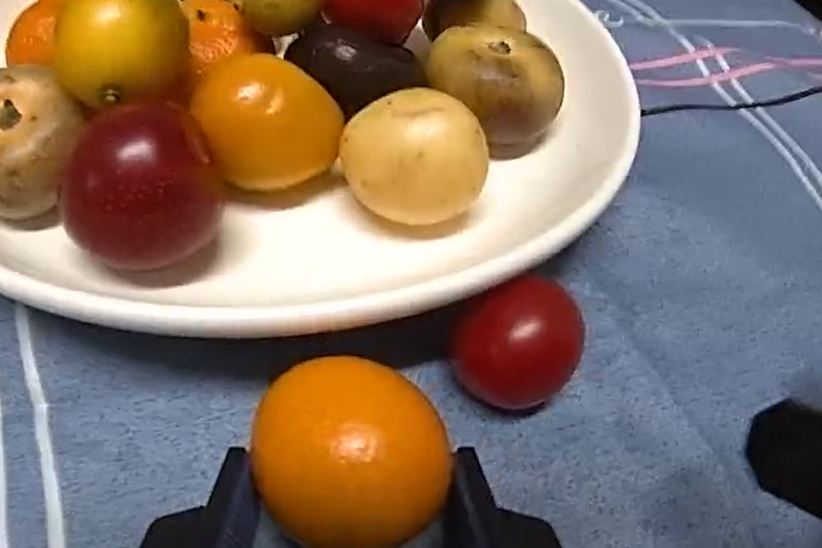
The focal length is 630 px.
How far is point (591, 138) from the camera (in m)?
0.183
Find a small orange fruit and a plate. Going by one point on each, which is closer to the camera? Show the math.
Small orange fruit: at (350, 449), depth ≈ 10.3 cm
Plate: at (294, 265), depth ≈ 16.3 cm
Depths: 10.3 < 16.3
Closer: small orange fruit
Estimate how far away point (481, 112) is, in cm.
17.8
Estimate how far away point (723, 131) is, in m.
0.226
